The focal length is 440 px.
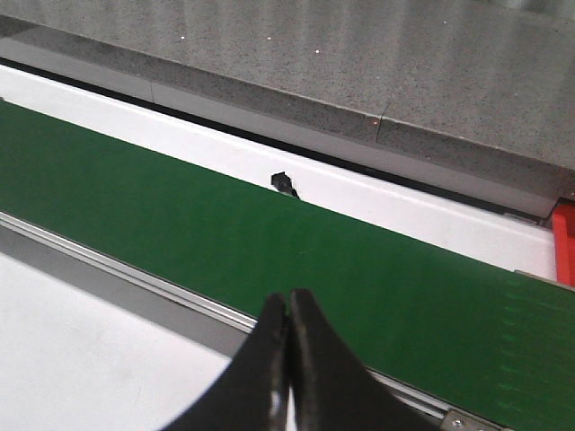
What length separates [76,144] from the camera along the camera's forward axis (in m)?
0.506

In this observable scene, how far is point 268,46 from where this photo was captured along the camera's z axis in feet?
2.241

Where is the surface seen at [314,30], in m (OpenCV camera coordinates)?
(0.050, -0.294, 0.746)

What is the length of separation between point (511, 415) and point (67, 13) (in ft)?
2.637

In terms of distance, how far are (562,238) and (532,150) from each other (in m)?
0.103

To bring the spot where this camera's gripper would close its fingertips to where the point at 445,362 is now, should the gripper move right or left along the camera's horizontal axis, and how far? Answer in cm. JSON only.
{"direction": "right", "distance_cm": 11.3}

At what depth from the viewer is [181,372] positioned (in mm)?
378

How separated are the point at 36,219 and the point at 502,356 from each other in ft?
1.344

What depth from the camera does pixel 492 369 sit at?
0.321 meters

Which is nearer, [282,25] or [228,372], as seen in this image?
[228,372]

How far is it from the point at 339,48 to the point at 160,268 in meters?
0.475

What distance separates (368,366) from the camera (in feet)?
1.039

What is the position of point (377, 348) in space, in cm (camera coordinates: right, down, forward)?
(6.9, 10.6, 32.8)

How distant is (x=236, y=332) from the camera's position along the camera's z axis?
36.2 centimetres

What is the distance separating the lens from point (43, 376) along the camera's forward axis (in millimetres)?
369

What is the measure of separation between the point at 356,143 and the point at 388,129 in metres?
0.055

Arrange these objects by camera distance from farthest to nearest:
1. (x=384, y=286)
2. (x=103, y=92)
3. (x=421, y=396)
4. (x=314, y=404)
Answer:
(x=103, y=92) > (x=384, y=286) > (x=421, y=396) > (x=314, y=404)

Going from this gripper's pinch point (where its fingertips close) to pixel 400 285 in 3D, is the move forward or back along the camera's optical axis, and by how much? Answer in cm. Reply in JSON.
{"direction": "forward", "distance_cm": 25.9}

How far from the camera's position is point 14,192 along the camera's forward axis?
43.8 centimetres

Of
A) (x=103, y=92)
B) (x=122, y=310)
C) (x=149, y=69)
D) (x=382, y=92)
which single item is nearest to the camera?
(x=122, y=310)

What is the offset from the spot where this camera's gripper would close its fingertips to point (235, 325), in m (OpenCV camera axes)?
(-0.042, 0.063, 0.233)

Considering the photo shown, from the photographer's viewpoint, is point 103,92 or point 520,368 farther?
point 103,92

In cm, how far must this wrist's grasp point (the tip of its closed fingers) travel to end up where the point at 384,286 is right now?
27.1

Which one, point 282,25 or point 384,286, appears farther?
point 282,25

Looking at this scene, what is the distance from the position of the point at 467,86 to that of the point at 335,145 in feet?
0.665

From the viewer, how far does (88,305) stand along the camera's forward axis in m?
0.422

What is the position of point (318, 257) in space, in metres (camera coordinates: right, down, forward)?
(0.030, 0.046, 0.393)
